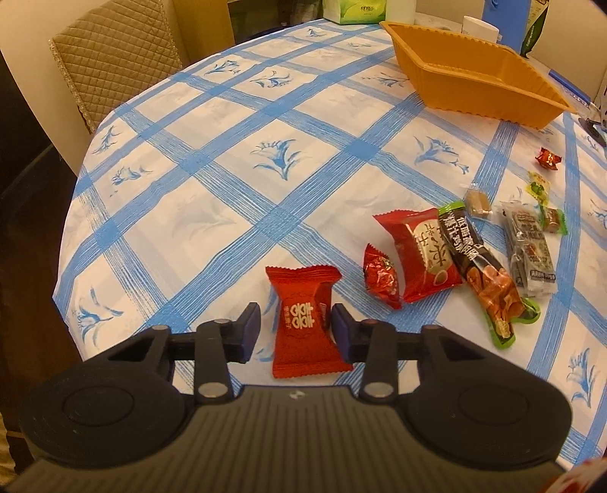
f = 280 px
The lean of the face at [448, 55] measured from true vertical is 15 deg.
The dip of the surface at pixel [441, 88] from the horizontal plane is 72 deg.
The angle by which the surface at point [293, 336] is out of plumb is 58 deg.
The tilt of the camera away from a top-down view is 31 deg.
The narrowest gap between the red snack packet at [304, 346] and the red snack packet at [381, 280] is 0.7 inches.
